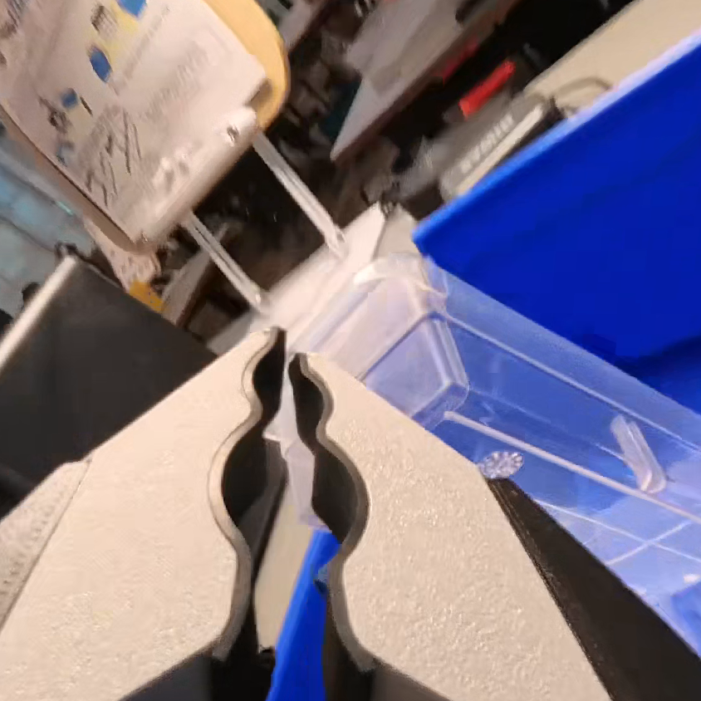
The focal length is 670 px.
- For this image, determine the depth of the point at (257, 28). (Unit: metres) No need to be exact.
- 0.54 m
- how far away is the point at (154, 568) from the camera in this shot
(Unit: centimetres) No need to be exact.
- 8 cm
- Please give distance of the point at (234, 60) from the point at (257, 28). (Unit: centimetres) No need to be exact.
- 3 cm
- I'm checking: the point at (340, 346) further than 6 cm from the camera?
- yep
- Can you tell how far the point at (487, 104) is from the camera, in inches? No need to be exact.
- 21 in
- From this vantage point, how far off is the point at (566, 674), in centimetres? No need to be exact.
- 7 cm
